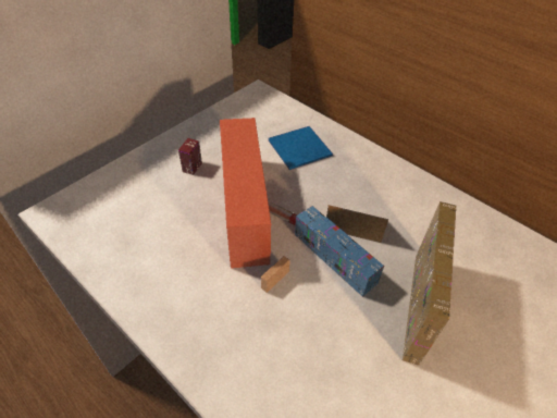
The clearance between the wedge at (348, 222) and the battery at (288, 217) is 36 mm.
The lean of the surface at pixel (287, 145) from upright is 90 degrees.
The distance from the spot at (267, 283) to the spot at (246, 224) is 95 mm.
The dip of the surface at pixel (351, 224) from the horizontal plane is 90 degrees.
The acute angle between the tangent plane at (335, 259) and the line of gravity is 1 degree.
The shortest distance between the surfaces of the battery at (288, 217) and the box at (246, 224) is 6 mm.
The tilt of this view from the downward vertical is 42 degrees.
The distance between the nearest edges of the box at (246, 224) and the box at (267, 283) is 19 mm.
